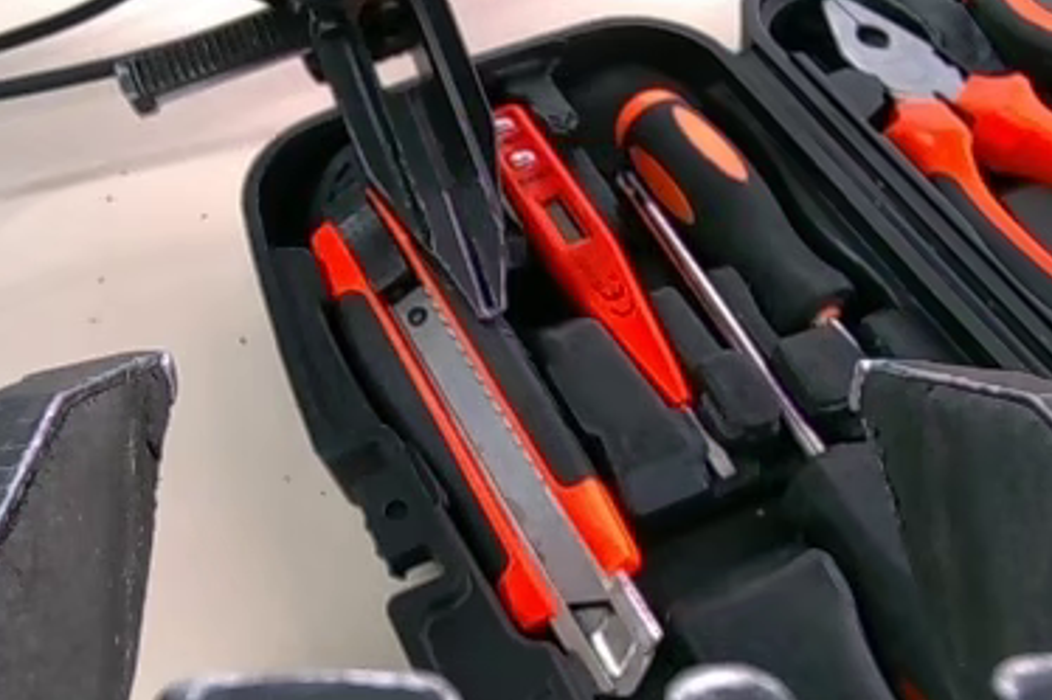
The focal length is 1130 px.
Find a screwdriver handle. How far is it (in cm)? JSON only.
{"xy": [701, 181], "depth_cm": 28.2}
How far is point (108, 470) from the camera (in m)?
0.085
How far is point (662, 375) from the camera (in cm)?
25.2
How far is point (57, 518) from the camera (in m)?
0.073
